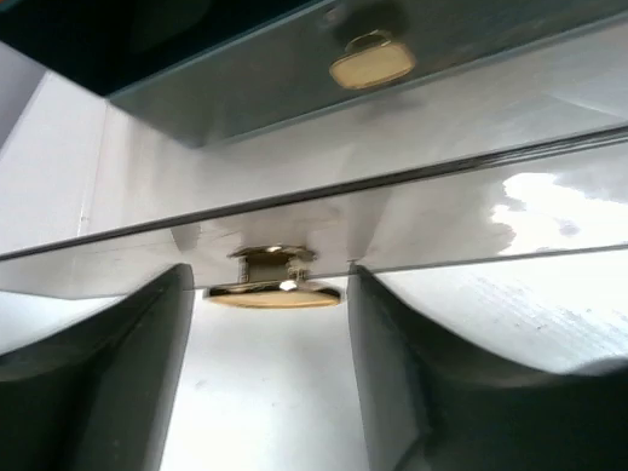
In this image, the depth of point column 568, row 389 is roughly 34 mm.
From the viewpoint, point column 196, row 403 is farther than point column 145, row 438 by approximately 210 mm.
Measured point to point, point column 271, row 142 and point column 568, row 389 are 297 mm apart.
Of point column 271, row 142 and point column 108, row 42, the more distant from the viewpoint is point column 271, row 142.
